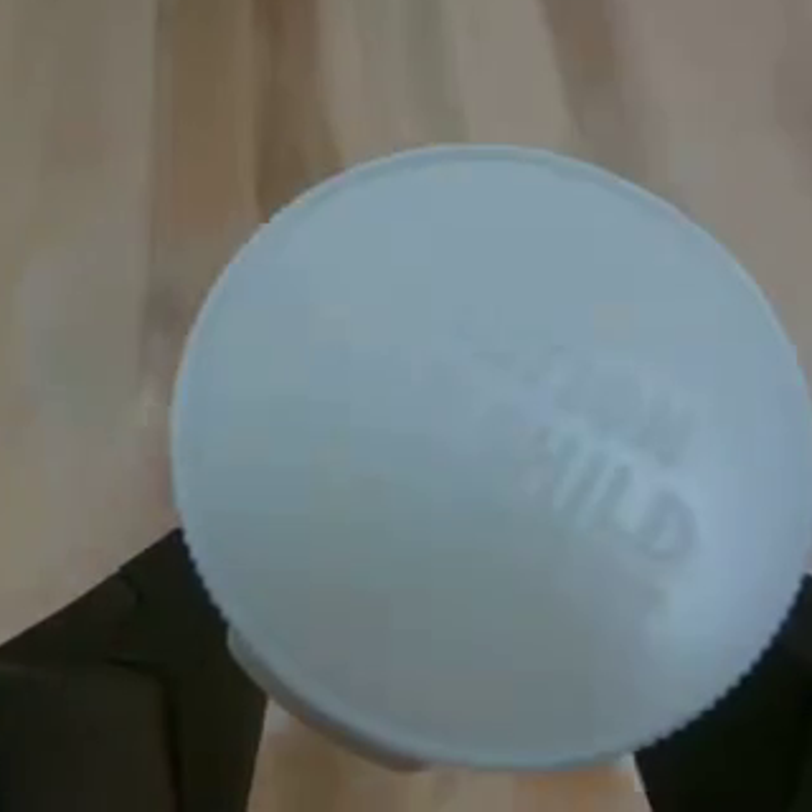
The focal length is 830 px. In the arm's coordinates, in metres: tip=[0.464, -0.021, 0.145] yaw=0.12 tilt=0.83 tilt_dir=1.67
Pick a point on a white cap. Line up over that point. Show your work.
White cap: at (496, 458)
Spot straight below the gripper: (431, 498)
Gap right in the image: about 0.000 m
Gap up in the image: about -0.012 m, ignoring height (the point only appears above the landing spot because of the viewpoint)
Image right, in the arm's axes = (cos(yaw), sin(yaw)) = (cos(0.12), sin(0.12)) = (0.993, 0.120)
Image up, in the arm's axes = (-sin(yaw), cos(yaw)) = (-0.120, 0.993)
Move = gap right * image right + gap up * image up = 0.000 * (0.993, 0.120) + (-0.012) * (-0.120, 0.993) = (0.001, -0.012) m
New position = tip + move = (0.464, -0.021) + (0.001, -0.012) = (0.465, -0.033) m
Length of the move = sqrt(0.001^2 + (-0.012)^2) = 0.012 m
Already lined up (within 0.02 m)? 0.012 < 0.02, so yes
